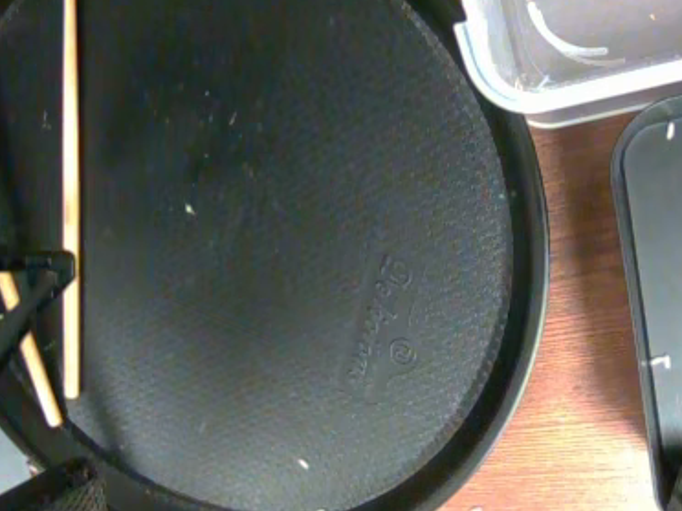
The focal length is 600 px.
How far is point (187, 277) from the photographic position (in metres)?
0.337

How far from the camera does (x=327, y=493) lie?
33.6 centimetres

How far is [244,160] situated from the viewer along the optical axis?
0.310 metres

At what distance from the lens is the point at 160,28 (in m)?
0.310

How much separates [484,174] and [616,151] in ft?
0.189

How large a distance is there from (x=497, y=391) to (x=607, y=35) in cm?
16.6

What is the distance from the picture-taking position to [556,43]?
25.0cm

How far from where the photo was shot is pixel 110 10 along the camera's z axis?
12.48 inches

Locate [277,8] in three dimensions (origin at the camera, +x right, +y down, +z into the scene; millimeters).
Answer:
(-29, -117, 288)

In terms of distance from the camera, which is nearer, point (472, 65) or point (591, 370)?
point (472, 65)

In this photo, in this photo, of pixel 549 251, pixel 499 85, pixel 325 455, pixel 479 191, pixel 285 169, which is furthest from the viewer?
pixel 325 455

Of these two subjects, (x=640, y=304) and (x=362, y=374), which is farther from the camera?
(x=362, y=374)

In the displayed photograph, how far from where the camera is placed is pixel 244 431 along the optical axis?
0.346 m

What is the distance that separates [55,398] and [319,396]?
0.180 meters

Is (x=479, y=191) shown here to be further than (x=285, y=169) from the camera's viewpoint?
No

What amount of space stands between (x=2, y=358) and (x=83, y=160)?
0.425 feet

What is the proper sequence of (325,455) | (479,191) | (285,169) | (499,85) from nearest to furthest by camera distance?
(499,85) < (479,191) < (285,169) < (325,455)

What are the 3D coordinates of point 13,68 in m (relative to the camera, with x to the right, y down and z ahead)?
(-0.180, -0.103, 0.345)

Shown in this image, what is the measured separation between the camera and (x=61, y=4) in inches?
12.83

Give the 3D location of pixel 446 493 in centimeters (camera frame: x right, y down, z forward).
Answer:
(5.3, 12.0, 29.1)

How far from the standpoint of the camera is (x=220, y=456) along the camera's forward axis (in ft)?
1.167

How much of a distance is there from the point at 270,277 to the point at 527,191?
0.140m

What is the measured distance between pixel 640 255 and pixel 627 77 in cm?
12.1
